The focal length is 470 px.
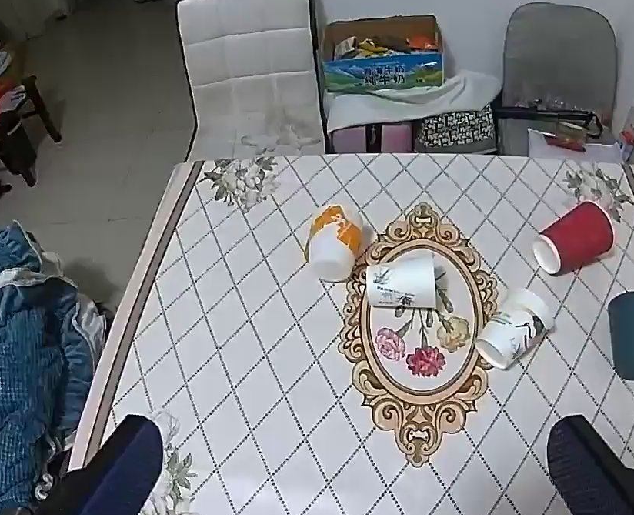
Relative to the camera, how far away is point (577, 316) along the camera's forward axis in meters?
0.583

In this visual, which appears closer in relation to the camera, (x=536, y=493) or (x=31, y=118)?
(x=536, y=493)

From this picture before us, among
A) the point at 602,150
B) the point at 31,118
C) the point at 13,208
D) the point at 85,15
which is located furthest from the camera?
the point at 85,15

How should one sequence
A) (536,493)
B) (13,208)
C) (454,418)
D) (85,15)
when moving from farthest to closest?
(85,15) → (13,208) → (454,418) → (536,493)

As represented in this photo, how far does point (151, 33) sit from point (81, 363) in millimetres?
3018

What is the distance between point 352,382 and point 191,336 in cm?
23.3

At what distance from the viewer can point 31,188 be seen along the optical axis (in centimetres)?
214.0

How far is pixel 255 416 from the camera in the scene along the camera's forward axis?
555 millimetres

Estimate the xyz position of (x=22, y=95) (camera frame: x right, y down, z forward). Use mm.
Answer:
(-1472, -809, 1917)

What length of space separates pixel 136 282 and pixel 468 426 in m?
0.528

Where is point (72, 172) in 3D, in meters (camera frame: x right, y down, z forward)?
(-1.255, -0.440, 2.164)

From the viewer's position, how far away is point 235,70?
4.376ft

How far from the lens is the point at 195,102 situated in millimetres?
1405

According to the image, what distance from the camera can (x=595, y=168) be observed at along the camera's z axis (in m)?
0.765

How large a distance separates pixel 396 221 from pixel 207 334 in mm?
332

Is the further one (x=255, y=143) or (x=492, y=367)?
(x=255, y=143)

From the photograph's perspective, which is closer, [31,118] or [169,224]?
[169,224]

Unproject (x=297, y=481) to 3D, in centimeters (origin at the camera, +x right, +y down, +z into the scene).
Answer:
(-2.6, 25.6, 49.8)

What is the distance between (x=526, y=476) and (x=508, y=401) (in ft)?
0.325

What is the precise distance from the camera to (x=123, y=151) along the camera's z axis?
220.3 centimetres

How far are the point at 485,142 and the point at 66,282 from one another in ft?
3.995

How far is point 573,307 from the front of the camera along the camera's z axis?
1.948 feet

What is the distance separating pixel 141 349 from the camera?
630mm
